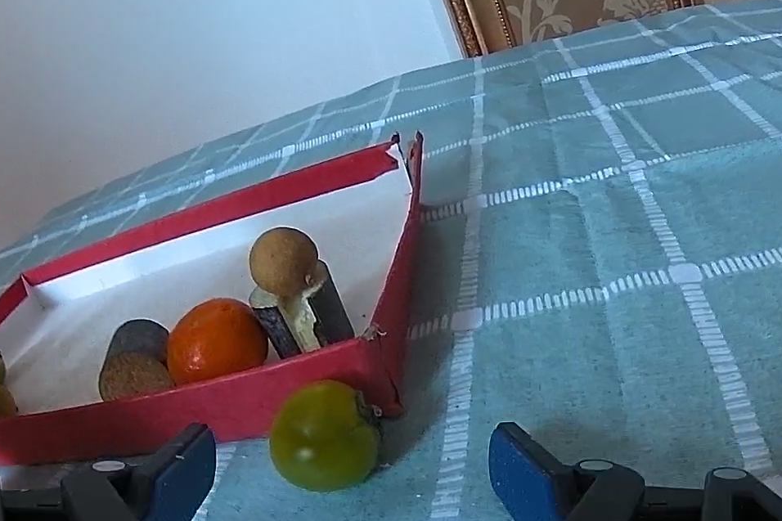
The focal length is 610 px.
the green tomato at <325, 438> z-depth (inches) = 7
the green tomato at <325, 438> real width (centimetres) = 3
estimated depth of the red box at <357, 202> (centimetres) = 36
